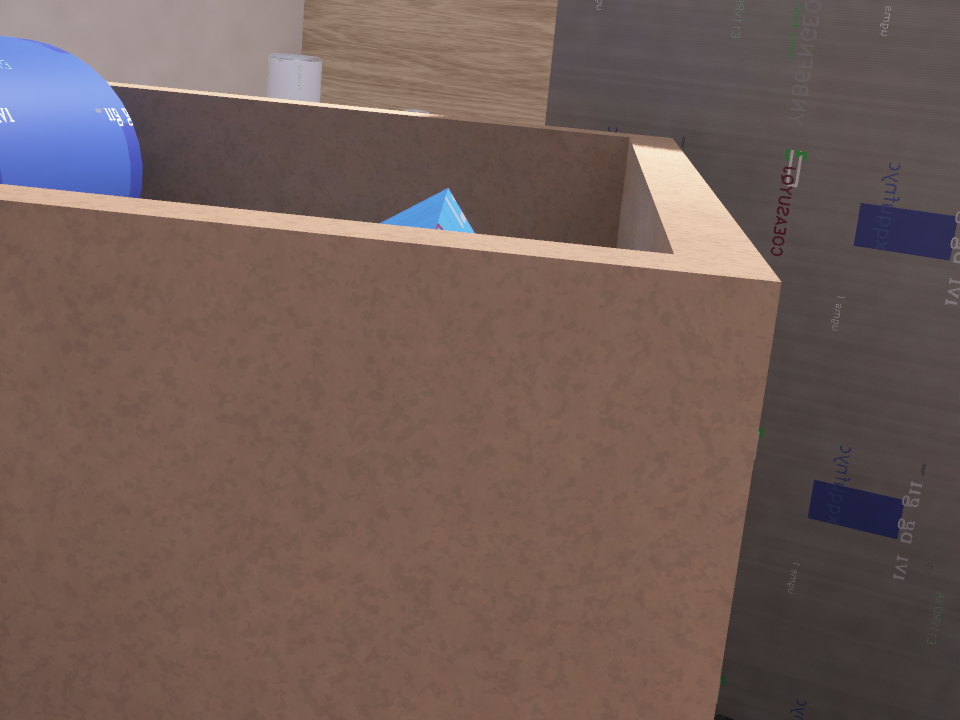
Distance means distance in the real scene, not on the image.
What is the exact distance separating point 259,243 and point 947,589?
26.2 cm

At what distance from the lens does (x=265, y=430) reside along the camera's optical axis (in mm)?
161

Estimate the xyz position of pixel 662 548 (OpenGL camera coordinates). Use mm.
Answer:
(23, -23, -161)

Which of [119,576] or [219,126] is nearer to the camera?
[119,576]

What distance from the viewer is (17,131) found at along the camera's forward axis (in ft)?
0.84

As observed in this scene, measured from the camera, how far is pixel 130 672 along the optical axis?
0.561ft

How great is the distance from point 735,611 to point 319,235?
0.26 meters

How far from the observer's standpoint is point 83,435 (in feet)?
0.54

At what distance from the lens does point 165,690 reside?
171mm

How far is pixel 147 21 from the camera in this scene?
3119 mm

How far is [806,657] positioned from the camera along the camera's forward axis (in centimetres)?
37.4

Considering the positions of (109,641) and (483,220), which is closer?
(109,641)

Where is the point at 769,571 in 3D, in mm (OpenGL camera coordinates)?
(84, -61, -374)

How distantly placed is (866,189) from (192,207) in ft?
0.74

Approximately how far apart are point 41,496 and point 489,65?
3102 millimetres

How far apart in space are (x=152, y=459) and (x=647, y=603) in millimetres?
65

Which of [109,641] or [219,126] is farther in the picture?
[219,126]

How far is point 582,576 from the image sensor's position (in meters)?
0.16

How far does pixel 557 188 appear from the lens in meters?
0.34

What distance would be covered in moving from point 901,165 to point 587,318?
212 millimetres

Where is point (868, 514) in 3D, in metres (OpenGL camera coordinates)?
(0.108, -0.043, -0.358)
